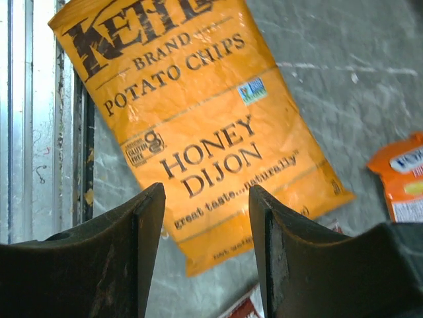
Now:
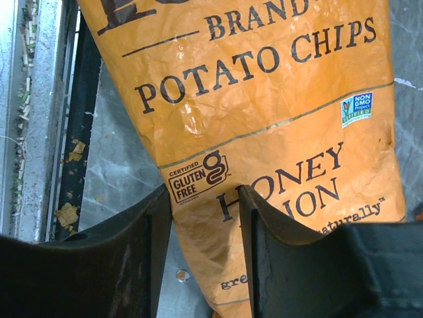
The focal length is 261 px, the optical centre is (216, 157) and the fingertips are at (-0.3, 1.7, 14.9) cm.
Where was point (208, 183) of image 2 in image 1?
[151, 152]
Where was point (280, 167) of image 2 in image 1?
[202, 137]
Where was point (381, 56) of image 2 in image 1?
[255, 53]
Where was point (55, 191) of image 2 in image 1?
[81, 179]
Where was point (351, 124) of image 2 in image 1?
[255, 103]
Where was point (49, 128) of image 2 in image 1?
[73, 139]
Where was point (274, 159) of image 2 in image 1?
[195, 132]
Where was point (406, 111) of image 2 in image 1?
[318, 85]
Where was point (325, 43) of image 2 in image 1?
[209, 56]
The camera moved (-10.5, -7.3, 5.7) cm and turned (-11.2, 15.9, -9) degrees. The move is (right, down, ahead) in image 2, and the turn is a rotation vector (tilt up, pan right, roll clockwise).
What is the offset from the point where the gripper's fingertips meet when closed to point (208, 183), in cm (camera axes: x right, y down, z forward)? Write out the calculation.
Same point in image 1: (151, 152)
Lens distortion: small
With the camera's turn undone = (151, 152) rotated by (11.2, -15.9, 9) degrees = (69, 78)
Parallax in x = 69 - 208 = -139 px
Pixels from centre = 69 - 216 = -147 px
Depth = (focal length * move right - pixels from centre * move ahead) / parallax = (261 * (-10.5) - (-147) * 5.7) / (-139) = (-2740.5 - (-837.9)) / (-139) = -1902.6 / (-139) = 13.7 cm
Right of the camera = (x - centre x) * depth / focal length = (208 - 216) * 13.7 / 261 = -0.4 cm
Down from the camera = (y - centre y) * depth / focal length = (183 - 157) * 13.7 / 261 = 1.4 cm
From the fingertips = (right, down, depth) - fingertips = (-0.4, 1.4, 13.7) - (-0.3, 1.7, 14.9) = (-0.1, -0.3, -1.2) cm
Between the fingers? maybe
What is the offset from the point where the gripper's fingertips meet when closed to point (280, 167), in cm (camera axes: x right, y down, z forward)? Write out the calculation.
Same point in image 1: (202, 137)
Lens distortion: small
With the camera's turn undone = (202, 137) rotated by (11.2, -15.9, 9) degrees = (132, 73)
Parallax in x = 132 - 280 = -148 px
Pixels from centre = 132 - 216 = -84 px
Depth = (focal length * move right - pixels from centre * move ahead) / parallax = (261 * (-10.5) - (-84) * 5.7) / (-148) = (-2740.5 - (-478.8)) / (-148) = -2261.7 / (-148) = 15.3 cm
Right of the camera = (x - centre x) * depth / focal length = (280 - 216) * 15.3 / 261 = 3.8 cm
Down from the camera = (y - centre y) * depth / focal length = (167 - 157) * 15.3 / 261 = 0.6 cm
From the fingertips = (right, down, depth) - fingertips = (3.8, 0.6, 15.3) - (-0.3, 1.7, 14.9) = (4.1, -1.1, 0.4) cm
Between the fingers? maybe
